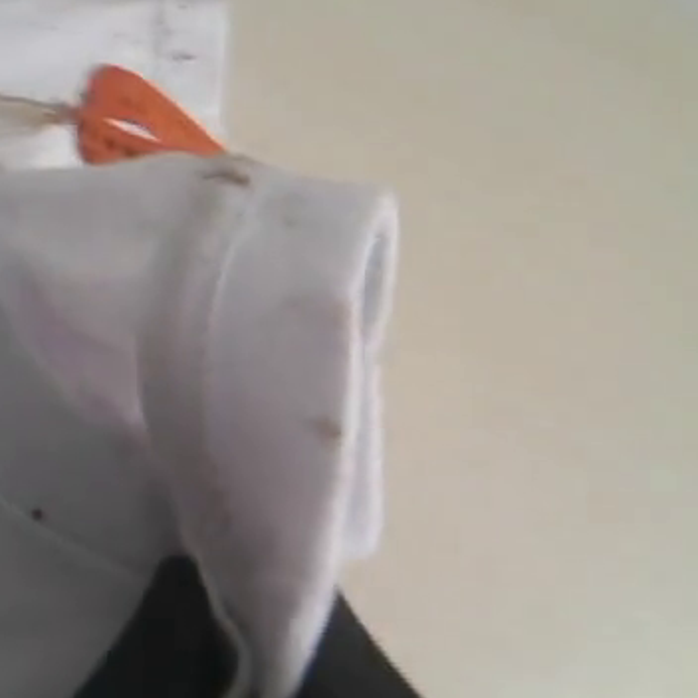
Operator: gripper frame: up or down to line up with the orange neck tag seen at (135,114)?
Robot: Up.
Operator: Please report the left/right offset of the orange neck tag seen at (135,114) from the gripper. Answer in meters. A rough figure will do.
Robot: Left: 0.03 m.
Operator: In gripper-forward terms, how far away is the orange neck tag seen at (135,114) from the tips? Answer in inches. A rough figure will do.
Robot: 7 in.
